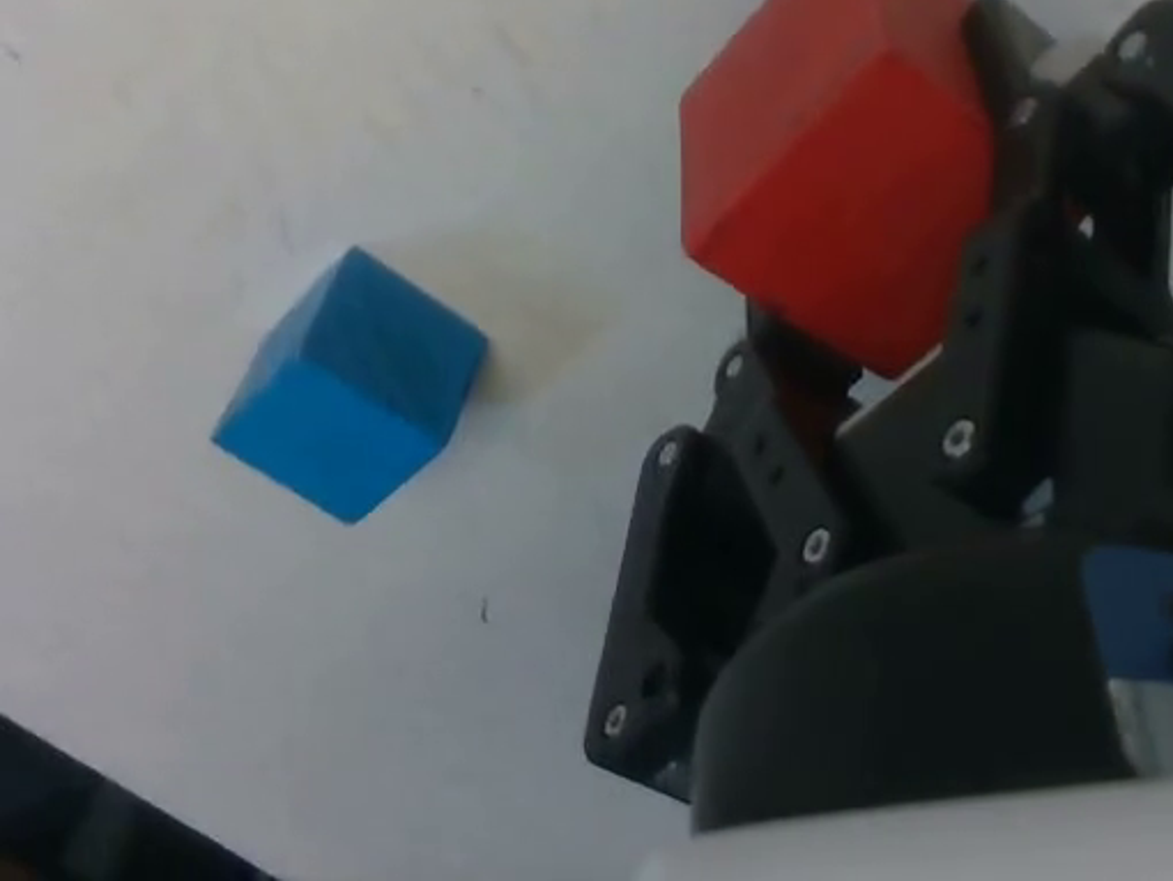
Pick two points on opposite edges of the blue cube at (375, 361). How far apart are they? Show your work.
True size ~ 6.8 cm
Opposite edges: (291, 488), (422, 291)
Size in the image = sqrt((422 - 291)**2 + (488 - 291)**2) = 237 px
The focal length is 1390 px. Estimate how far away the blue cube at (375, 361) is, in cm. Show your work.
Depth = focal length * true size / size in the image = 1390 * 6.8 / 237 = 39.9 cm
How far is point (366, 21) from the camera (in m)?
0.359
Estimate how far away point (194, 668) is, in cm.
55.7
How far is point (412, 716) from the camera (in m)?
0.566
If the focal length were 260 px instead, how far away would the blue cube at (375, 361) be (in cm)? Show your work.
Depth = focal length * true size / size in the image = 260 * 6.8 / 237 = 7.5 cm
